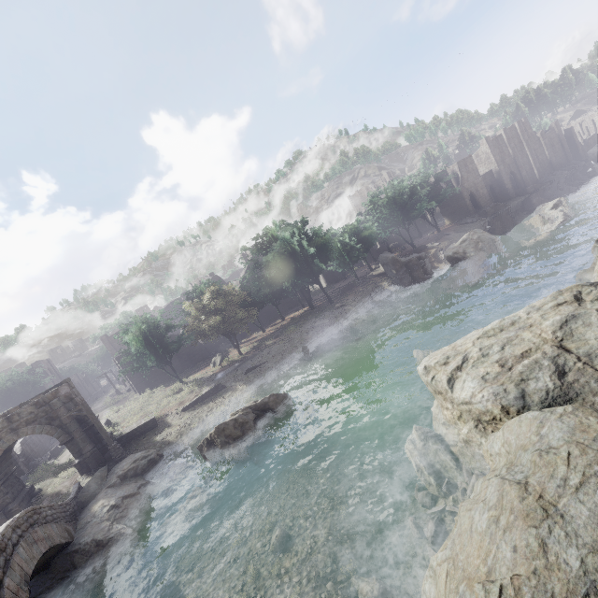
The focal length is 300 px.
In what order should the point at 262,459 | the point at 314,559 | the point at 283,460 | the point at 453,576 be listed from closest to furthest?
1. the point at 453,576
2. the point at 314,559
3. the point at 283,460
4. the point at 262,459

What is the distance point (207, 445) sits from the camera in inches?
688

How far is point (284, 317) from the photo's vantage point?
46375 millimetres

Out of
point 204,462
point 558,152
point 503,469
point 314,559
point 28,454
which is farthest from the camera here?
point 558,152

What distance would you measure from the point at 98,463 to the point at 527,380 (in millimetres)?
26268

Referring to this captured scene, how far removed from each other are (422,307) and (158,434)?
24.6 meters

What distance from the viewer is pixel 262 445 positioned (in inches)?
675

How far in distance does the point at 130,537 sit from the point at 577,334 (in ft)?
63.6

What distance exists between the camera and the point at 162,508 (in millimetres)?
15797

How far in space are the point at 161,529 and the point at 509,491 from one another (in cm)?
1545

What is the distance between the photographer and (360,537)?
981 centimetres

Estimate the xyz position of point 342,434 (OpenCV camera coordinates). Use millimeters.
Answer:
(2201, 6840, 15148)

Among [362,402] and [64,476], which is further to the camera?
[64,476]

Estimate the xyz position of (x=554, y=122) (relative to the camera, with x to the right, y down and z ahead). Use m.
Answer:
(52.99, -36.52, 62.00)

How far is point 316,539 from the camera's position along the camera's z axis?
9867mm

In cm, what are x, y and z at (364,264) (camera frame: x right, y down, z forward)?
(1369, -709, 6212)

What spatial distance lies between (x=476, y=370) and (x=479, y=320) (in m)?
12.7

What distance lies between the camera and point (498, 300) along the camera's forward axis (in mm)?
22141

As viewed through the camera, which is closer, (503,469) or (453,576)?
(453,576)

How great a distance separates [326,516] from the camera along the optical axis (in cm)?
1059

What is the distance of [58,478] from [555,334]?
3058cm

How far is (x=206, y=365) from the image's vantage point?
1442 inches

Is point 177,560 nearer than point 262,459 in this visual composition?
Yes
